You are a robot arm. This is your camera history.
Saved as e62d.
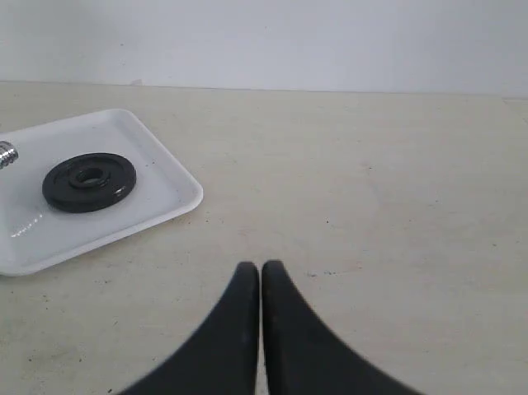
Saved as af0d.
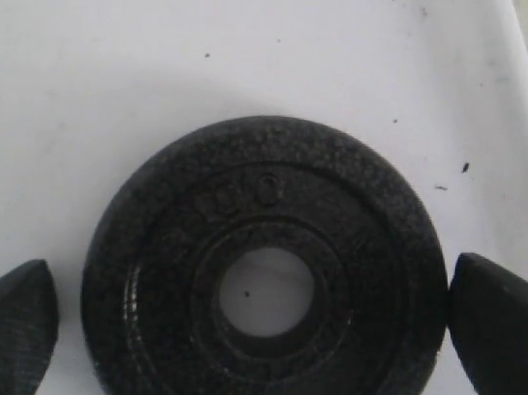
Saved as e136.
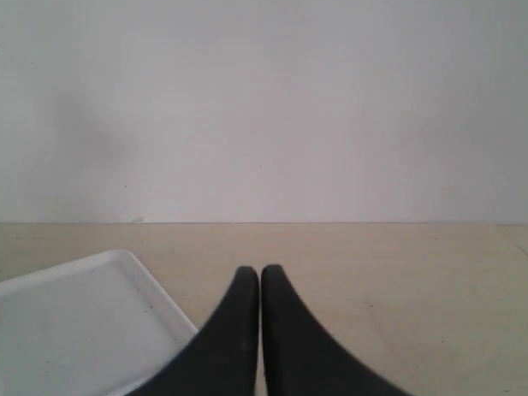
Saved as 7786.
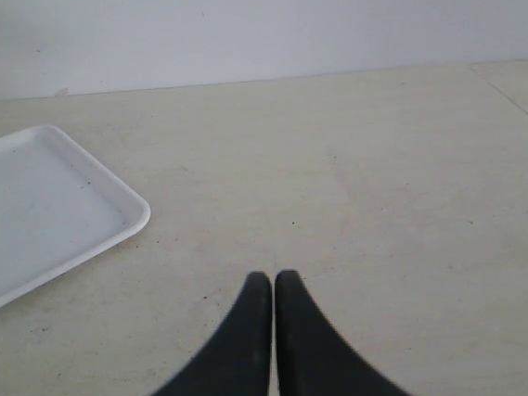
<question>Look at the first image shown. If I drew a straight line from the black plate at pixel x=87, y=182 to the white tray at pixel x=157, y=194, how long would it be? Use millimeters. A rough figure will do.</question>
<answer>79mm.</answer>
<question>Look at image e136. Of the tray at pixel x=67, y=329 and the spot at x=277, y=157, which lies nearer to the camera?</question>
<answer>The tray at pixel x=67, y=329.</answer>
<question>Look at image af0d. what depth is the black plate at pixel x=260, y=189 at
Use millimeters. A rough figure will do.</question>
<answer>111mm.</answer>
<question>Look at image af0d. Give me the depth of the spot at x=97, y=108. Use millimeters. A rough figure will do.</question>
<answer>126mm.</answer>
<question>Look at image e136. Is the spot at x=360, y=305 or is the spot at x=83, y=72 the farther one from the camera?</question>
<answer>The spot at x=83, y=72.</answer>
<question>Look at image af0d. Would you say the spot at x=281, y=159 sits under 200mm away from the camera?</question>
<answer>Yes.</answer>
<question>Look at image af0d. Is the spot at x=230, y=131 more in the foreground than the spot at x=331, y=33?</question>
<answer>Yes.</answer>
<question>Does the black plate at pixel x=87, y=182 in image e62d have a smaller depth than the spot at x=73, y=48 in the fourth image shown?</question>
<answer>Yes.</answer>
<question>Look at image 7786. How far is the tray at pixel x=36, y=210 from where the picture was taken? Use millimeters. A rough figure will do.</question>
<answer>450mm.</answer>
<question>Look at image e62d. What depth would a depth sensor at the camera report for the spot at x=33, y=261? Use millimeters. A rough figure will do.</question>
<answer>357mm.</answer>
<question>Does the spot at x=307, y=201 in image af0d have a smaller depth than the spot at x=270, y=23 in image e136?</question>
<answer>Yes.</answer>
